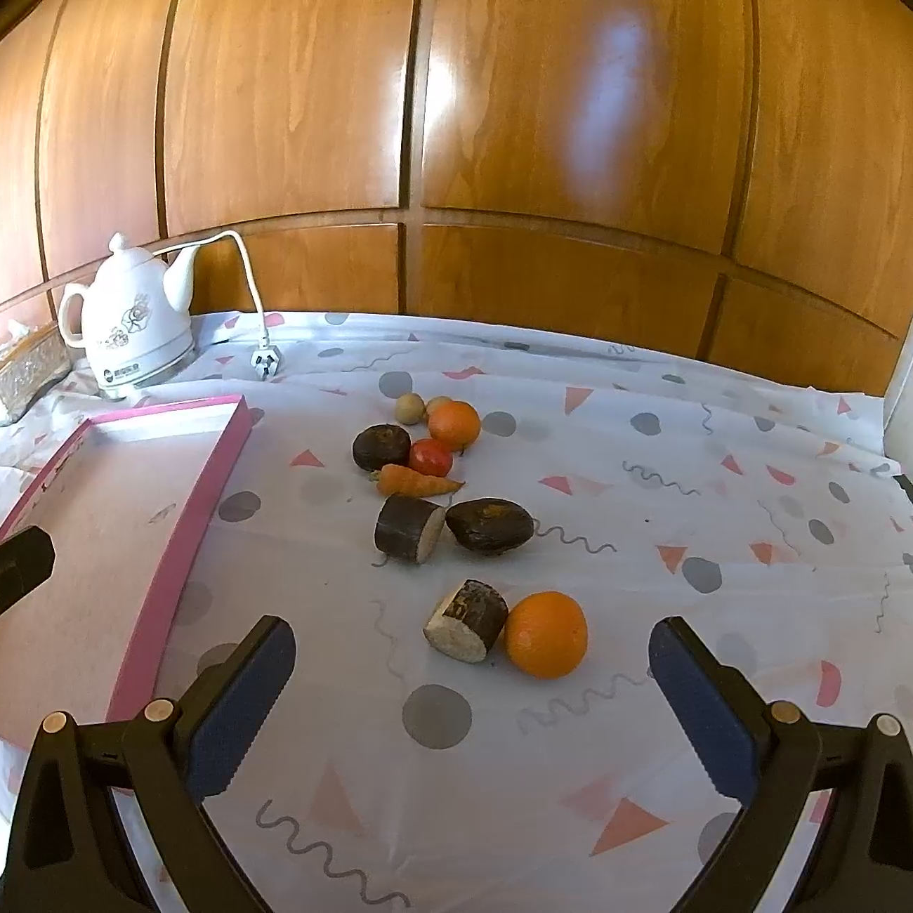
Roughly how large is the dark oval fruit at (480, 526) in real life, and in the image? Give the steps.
Actual size ~ 4.9 cm
Opposite edges: (448, 526), (534, 526)
Size in pixels = 534 - 448 = 86 px
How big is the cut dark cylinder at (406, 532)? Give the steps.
Actual size ~ 3.4 cm
Opposite edges: (399, 559), (417, 498)
Size in pixels = sqrt((417 - 399)**2 + (559 - 498)**2) = 64 px
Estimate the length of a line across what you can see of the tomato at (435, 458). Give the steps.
Actual size ~ 3.0 cm
Opposite edges: (410, 452), (452, 463)
Size in pixels = sqrt((452 - 410)**2 + (463 - 452)**2) = 43 px
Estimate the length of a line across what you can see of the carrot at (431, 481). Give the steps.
Actual size ~ 6.0 cm
Opposite edges: (377, 478), (463, 484)
Size in pixels = sqrt((463 - 377)**2 + (484 - 478)**2) = 86 px
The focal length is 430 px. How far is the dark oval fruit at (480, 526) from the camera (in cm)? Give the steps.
Distance from the camera = focal length * actual size / size in pixels = 430 * 4.9 / 86 = 24.5 cm
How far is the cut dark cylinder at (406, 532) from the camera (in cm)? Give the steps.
Distance from the camera = focal length * actual size / size in pixels = 430 * 3.4 / 64 = 22.8 cm
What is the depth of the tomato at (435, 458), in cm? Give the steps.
Distance from the camera = focal length * actual size / size in pixels = 430 * 3.0 / 43 = 30.0 cm
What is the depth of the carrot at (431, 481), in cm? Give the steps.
Distance from the camera = focal length * actual size / size in pixels = 430 * 6.0 / 86 = 30.0 cm
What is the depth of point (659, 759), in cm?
15.4
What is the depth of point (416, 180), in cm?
40.3
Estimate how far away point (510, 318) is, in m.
0.497
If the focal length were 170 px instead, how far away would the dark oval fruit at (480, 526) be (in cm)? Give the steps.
Distance from the camera = focal length * actual size / size in pixels = 170 * 4.9 / 86 = 9.7 cm
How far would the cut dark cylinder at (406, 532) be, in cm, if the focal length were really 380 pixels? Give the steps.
Distance from the camera = focal length * actual size / size in pixels = 380 * 3.4 / 64 = 20.2 cm
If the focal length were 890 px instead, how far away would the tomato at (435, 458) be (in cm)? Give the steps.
Distance from the camera = focal length * actual size / size in pixels = 890 * 3.0 / 43 = 62.1 cm
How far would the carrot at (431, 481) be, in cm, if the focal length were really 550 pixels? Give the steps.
Distance from the camera = focal length * actual size / size in pixels = 550 * 6.0 / 86 = 38.4 cm
